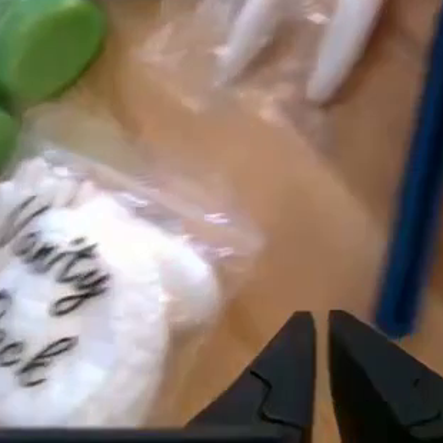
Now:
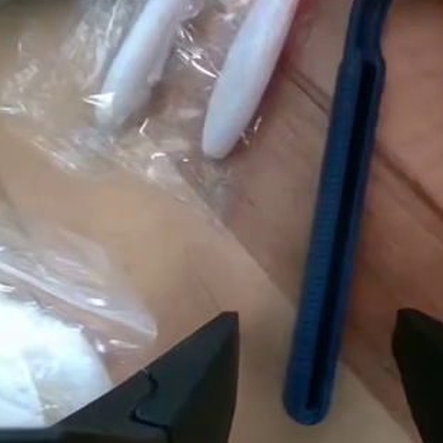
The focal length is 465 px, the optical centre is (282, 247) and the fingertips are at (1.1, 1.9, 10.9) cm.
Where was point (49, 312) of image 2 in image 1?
[173, 230]
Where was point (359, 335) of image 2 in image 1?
out of view
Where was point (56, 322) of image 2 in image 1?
[179, 236]
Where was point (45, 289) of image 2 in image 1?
[171, 207]
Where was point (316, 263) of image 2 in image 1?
[409, 193]
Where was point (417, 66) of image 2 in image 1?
out of view
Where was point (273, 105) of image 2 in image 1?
[373, 57]
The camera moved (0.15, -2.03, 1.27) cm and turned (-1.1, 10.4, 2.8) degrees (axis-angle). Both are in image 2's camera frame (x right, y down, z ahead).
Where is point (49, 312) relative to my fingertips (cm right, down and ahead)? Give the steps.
Match in image 1: (173, 230)
Lens distortion: small
With the camera's turn undone = (173, 230) rotated by (1.1, -10.4, -2.8) degrees = (78, 228)
Shift in y = 228 - 312 = -84 px
Pixels from centre = 228 - 247 = -19 px
Depth = (focal length * move down - pixels from centre * move ahead) / shift = (465 * (-2.03) - (-19) * 1.27) / (-84) = (-943.95 - (-24.13)) / (-84) = -919.82 / (-84) = 11.0 cm
Right of the camera = (x - centre x) * depth / focal length = (49 - 282) * 11.0 / 465 = -5.5 cm
Down from the camera = (y - centre y) * depth / focal length = (312 - 247) * 11.0 / 465 = 1.5 cm
From the fingertips = (right, down, depth) - fingertips = (-5.5, 1.5, 11.0) - (1.1, 1.9, 10.9) = (-6.6, -0.4, 0.1) cm
Is that point where the fingertips would close? no
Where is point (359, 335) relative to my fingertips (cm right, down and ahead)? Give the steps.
Match in image 1: out of view, so can't triangulate
Estimated depth ≈ 10.8 cm
Right of the camera = (x - centre x) * depth / focal length = (359 - 282) * 10.8 / 465 = 1.8 cm
Down from the camera = (y - centre y) * depth / focal length = (335 - 247) * 10.8 / 465 = 2.0 cm
From the fingertips = (right, down, depth) - fingertips = (1.8, 2.0, 10.8) - (1.1, 1.9, 10.9) = (0.7, 0.1, -0.1) cm
Is that point where the fingertips would close? yes
